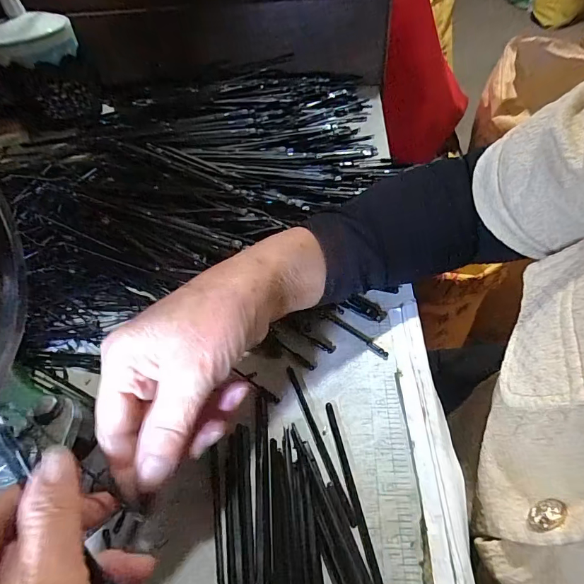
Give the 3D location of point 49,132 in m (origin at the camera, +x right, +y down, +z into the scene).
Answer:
(-0.292, -0.192, 0.489)

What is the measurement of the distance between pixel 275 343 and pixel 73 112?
412mm

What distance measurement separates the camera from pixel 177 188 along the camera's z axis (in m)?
0.360

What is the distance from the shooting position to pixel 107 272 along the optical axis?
31.8cm

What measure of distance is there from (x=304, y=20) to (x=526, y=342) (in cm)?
46.1

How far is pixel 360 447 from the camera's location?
0.238m

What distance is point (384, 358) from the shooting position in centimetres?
27.3

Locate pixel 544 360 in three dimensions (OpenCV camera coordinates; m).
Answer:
(0.130, 0.035, 0.202)

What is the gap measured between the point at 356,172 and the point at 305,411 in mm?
237

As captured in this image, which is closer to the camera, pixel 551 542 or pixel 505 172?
pixel 551 542

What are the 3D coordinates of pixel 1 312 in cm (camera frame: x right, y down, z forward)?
(-13.8, 1.0, 19.3)

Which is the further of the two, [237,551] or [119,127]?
[119,127]

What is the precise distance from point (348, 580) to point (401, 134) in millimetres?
847

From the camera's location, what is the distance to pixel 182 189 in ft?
1.171

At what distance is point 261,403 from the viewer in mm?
259

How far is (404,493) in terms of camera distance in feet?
0.726

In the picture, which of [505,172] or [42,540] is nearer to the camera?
[42,540]

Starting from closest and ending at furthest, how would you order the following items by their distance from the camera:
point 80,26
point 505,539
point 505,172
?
point 505,539 < point 505,172 < point 80,26

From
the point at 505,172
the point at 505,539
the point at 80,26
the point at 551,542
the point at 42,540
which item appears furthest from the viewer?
the point at 80,26

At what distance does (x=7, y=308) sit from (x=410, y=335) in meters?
0.238

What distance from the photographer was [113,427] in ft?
0.621

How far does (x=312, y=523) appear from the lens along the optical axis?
215mm

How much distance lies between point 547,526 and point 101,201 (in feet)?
1.256
